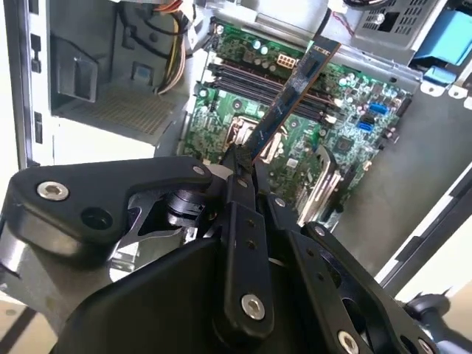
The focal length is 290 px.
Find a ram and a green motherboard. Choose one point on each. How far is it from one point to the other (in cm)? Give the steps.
Ram: at (291, 96), depth ~ 14.7 cm
Green motherboard: at (346, 110), depth ~ 35.6 cm
Difference in the image plane ~ 11.6 cm
Depth difference = 35.6 - 14.7 = 20.9 cm
Straight-line distance = sqrt(difference in the image plane**2 + depth difference**2) = sqrt(11.6**2 + 20.9**2) = 23.9 cm
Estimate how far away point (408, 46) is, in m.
0.21
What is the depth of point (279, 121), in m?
0.15
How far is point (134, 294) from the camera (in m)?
0.06
